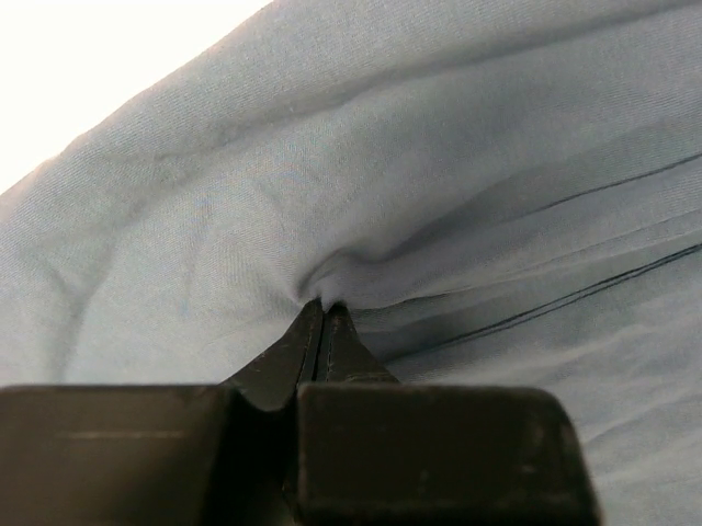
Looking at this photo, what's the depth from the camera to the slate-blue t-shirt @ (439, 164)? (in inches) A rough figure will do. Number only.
5

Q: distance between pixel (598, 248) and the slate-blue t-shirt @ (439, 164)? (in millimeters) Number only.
53

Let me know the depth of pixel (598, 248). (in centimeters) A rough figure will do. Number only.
13

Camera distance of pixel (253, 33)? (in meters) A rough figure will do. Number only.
0.10

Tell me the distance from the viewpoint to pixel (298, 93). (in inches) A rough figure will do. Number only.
4

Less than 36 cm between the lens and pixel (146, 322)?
yes

